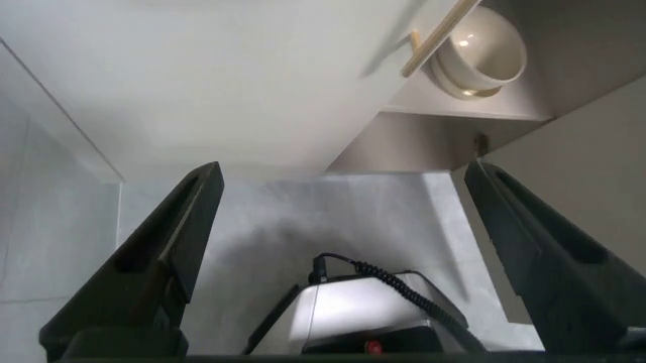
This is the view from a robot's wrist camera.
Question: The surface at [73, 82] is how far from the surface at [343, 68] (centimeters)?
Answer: 26.1 centimeters

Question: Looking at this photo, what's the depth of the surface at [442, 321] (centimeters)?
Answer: 58.2 centimeters

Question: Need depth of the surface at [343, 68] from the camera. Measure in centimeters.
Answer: 34.3 centimeters

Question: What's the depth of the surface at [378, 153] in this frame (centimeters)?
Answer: 79.2 centimeters

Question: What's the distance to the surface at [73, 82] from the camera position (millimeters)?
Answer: 304 millimeters

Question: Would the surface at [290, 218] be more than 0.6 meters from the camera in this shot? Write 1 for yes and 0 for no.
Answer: 1

